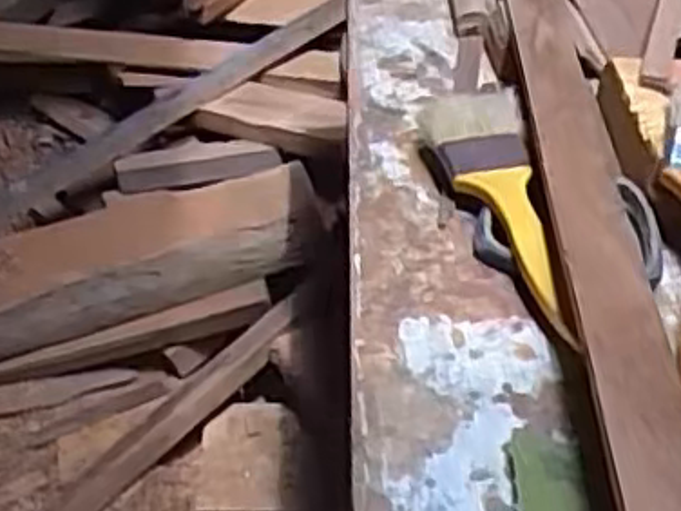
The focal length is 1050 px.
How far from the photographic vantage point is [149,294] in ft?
4.586

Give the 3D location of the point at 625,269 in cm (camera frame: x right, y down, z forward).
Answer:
(12.5, 0.6, 46.6)

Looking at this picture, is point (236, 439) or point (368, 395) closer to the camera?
point (368, 395)

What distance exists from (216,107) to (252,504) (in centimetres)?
62.3

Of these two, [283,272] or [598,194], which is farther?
[283,272]

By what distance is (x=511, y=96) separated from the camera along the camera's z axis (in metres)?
0.577

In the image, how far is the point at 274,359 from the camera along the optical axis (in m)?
1.304

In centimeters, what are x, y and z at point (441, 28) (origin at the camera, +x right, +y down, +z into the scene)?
(6.7, -15.2, 69.8)

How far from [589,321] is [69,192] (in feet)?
4.129

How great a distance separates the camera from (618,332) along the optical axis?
43.3cm

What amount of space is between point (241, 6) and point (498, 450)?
1.566 meters

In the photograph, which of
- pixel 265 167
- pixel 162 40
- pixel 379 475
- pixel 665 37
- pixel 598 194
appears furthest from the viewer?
pixel 162 40

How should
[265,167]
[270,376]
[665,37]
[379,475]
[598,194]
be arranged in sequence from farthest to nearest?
[265,167] → [270,376] → [665,37] → [598,194] → [379,475]

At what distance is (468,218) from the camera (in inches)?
21.56

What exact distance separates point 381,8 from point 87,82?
3.778 feet

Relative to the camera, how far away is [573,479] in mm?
425

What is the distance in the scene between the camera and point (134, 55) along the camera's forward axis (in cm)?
174.1

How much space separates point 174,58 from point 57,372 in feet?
1.953

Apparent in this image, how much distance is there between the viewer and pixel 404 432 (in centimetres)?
43.8

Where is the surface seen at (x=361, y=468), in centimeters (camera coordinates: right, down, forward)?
(0.8, 8.3, 41.9)

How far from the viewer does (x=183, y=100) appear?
1.626 m

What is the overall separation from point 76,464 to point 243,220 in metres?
0.388

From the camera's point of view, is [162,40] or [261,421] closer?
[261,421]
